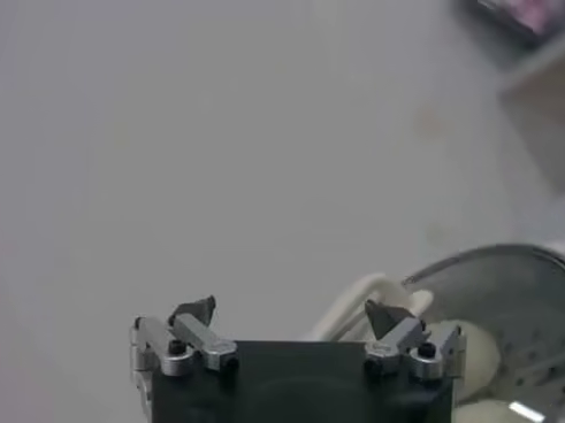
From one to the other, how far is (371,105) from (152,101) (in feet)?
1.305

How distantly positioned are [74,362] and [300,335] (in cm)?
34.5

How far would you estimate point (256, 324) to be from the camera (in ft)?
2.011

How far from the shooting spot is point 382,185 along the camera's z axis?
0.699 metres

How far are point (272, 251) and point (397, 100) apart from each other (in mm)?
382

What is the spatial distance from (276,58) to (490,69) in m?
0.468

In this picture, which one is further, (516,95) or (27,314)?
(516,95)

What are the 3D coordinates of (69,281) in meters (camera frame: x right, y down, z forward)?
(-0.318, 0.104, 0.556)

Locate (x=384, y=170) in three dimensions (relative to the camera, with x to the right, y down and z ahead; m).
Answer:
(0.189, -0.076, 0.705)

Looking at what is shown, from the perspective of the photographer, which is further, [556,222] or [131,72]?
[556,222]

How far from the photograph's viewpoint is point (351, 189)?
0.686m

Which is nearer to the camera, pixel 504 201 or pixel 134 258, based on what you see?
pixel 134 258

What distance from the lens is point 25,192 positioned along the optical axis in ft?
1.840

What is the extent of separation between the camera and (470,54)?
801mm

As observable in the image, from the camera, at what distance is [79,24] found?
0.627 meters

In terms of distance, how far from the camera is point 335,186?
681 millimetres

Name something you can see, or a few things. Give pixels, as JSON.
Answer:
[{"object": "steamer", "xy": [551, 301]}]

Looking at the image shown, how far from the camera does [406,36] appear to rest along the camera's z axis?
2.514 ft
